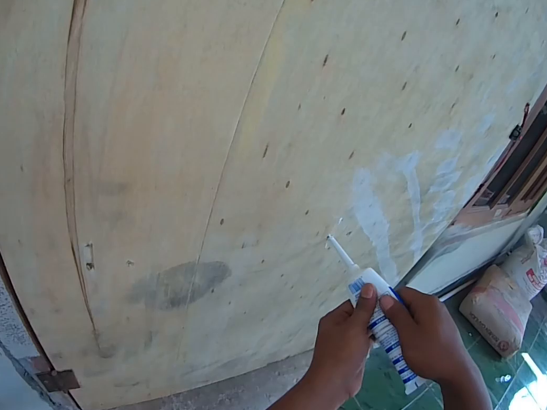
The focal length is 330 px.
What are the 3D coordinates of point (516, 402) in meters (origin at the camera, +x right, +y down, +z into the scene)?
(1.095, 0.892, 0.954)

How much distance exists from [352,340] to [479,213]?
78.2 cm

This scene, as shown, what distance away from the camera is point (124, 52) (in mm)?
157

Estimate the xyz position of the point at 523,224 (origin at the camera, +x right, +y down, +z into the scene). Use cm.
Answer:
(152.8, 10.7, 155.3)

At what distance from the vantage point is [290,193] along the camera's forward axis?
32.3 centimetres

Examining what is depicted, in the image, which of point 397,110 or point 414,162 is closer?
point 397,110

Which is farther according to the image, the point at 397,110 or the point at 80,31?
the point at 397,110

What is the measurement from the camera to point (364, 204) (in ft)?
1.350

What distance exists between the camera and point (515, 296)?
1.322 m

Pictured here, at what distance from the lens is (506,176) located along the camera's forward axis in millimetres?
764

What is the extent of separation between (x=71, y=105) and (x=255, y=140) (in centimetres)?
14.3

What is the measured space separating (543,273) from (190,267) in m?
2.024

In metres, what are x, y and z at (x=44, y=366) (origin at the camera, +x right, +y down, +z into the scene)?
(-0.328, 0.222, 0.330)

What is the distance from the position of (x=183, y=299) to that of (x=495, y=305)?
1462 millimetres

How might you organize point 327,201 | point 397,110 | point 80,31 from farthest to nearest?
point 327,201
point 397,110
point 80,31

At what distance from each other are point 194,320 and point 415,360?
290 mm

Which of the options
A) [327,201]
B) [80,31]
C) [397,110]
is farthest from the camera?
[327,201]

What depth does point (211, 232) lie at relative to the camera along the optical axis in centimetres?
30.8

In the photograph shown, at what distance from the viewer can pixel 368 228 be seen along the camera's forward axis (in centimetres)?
47.2

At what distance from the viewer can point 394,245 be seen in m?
0.585

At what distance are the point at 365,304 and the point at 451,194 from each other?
0.333 m

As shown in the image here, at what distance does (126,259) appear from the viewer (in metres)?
0.275
